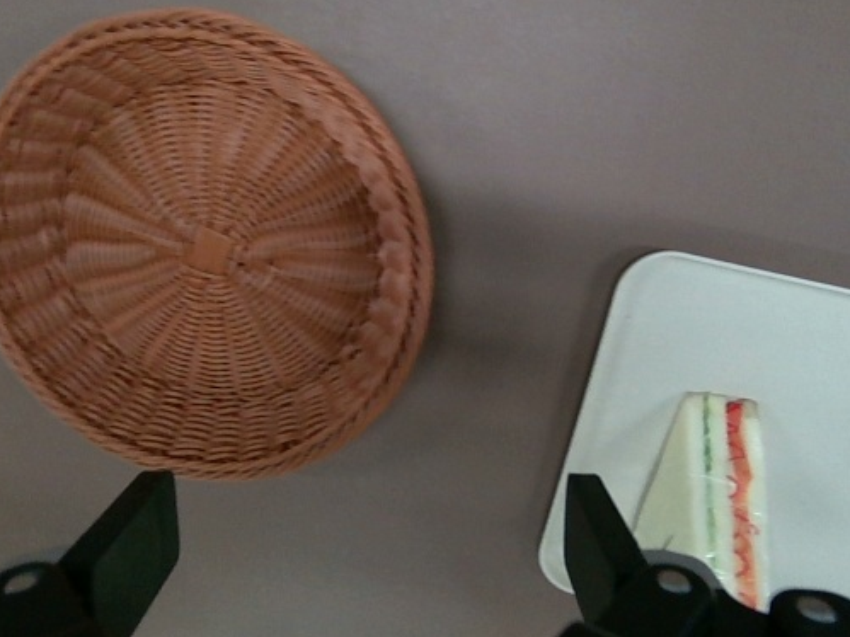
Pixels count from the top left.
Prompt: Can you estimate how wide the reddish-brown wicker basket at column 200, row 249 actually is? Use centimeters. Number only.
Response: 28.9

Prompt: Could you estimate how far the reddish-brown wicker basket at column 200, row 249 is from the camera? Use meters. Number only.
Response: 0.435

